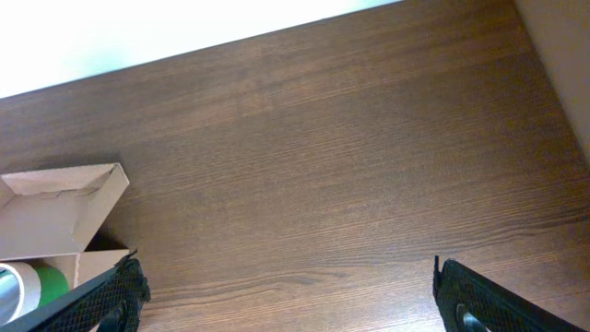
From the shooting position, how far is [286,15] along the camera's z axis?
50.3 centimetres

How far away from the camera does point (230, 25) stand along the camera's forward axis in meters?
0.500

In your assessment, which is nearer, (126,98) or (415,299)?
(415,299)

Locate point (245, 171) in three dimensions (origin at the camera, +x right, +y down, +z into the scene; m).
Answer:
(-0.074, 0.011, 0.475)

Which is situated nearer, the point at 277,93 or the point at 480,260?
the point at 480,260

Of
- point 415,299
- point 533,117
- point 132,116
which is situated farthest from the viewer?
point 132,116

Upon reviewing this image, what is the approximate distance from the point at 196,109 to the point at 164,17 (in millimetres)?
145

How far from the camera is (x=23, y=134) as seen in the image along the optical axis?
527mm

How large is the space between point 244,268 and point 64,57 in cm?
45.6

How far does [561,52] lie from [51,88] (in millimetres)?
854

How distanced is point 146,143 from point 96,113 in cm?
11.5

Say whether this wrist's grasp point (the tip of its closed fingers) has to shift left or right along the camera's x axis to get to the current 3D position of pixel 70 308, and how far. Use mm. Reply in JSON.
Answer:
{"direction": "left", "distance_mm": 47}

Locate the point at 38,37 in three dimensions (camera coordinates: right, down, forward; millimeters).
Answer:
(-380, -191, 444)

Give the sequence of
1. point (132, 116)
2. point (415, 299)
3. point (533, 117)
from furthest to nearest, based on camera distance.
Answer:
1. point (132, 116)
2. point (533, 117)
3. point (415, 299)

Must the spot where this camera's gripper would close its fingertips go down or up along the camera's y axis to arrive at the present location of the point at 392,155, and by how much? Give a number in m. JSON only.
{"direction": "up", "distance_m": 0.049}

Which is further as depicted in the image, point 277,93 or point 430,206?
point 277,93

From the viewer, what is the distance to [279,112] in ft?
1.617

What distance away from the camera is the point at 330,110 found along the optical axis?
0.486m

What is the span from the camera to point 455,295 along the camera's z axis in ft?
0.273

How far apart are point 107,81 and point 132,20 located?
14.3 cm

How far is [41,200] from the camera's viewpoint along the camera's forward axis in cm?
47.2

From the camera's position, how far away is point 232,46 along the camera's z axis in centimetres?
53.0

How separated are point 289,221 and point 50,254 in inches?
11.94

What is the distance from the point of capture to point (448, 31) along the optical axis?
0.501 metres

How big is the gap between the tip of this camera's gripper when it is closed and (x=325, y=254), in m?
0.357

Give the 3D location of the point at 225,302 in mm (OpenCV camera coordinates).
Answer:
(-97, 200, 432)

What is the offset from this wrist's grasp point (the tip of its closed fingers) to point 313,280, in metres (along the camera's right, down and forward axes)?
(0.031, 0.132, 0.334)
